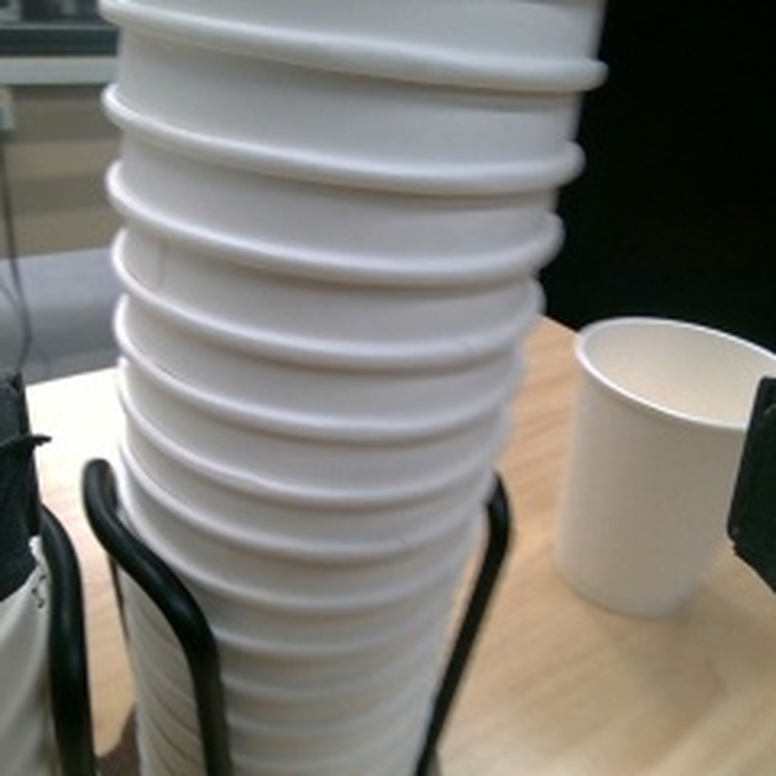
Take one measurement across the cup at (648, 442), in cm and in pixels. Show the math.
Real size ~ 12.6 cm
Endpoints: (574, 588), (705, 332)
Apparent size = sqrt((705 - 574)**2 + (588 - 332)**2) = 288 px
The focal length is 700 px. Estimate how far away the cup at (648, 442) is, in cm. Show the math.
Depth = focal length * real size / apparent size = 700 * 12.6 / 288 = 30.6 cm
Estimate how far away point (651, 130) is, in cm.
121.7
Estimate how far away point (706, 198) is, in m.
1.125
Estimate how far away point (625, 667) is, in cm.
28.2
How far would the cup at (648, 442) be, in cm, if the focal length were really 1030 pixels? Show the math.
Depth = focal length * real size / apparent size = 1030 * 12.6 / 288 = 45.1 cm
